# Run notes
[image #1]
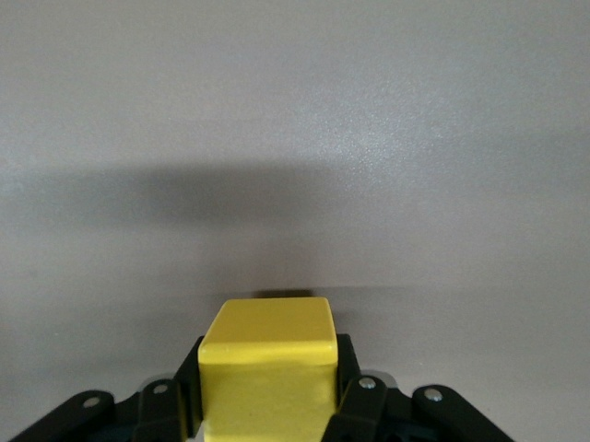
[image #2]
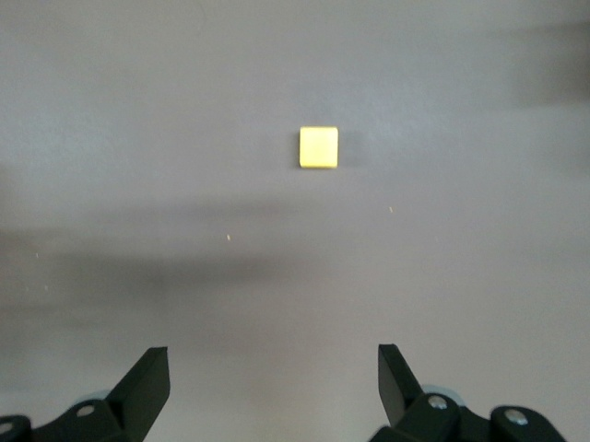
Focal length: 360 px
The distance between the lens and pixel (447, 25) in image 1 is 16.5 cm.
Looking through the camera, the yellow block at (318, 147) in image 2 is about 47.3 cm away.
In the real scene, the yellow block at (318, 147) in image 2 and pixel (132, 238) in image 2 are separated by 32.0 cm, point to point.
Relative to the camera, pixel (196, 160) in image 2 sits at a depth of 52.6 cm.
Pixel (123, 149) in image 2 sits 52.8 cm from the camera.
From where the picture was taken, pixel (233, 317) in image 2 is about 56.7 cm away.
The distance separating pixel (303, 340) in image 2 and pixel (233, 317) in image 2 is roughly 11.6 cm.
